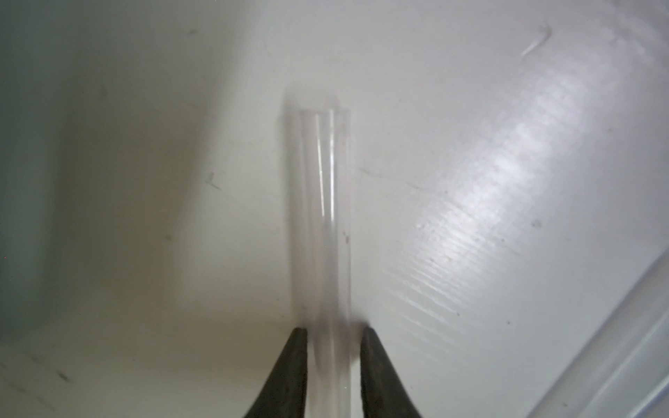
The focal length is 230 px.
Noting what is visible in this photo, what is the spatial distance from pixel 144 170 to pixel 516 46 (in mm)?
120

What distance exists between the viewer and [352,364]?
0.10m

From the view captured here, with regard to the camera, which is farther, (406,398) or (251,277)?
(251,277)

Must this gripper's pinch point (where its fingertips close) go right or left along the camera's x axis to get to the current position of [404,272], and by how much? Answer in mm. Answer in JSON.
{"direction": "right", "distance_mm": 26}

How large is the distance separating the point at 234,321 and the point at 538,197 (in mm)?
119

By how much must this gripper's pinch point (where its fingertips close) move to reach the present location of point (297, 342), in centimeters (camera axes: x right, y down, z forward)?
(-1.3, -0.5, -1.1)

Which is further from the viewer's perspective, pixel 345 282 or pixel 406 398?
pixel 345 282

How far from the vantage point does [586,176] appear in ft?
0.24

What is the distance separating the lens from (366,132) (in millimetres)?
73

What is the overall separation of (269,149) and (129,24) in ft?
0.17

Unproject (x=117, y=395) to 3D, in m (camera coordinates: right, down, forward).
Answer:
(-0.104, 0.084, 0.112)

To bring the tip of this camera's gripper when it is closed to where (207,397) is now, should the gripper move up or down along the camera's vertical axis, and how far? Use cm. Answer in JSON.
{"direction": "down", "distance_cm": 3.3}

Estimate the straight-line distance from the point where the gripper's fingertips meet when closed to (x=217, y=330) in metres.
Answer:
0.05

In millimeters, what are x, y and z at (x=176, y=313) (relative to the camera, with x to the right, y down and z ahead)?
(-65, 41, 97)

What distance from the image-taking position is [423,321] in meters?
0.09

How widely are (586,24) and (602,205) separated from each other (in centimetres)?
5.0

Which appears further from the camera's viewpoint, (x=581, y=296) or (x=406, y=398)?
(x=581, y=296)

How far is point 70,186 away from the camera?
8.3 centimetres

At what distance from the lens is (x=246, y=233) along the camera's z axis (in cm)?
8.5

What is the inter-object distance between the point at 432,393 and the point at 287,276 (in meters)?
0.08

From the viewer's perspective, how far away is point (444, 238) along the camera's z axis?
0.265 feet

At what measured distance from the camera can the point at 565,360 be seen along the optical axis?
0.303 ft

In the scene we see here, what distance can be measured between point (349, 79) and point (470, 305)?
0.09 meters

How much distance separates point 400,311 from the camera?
90 millimetres

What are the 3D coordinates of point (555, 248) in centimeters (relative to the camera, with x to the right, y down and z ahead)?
(7.6, 1.3, 8.0)
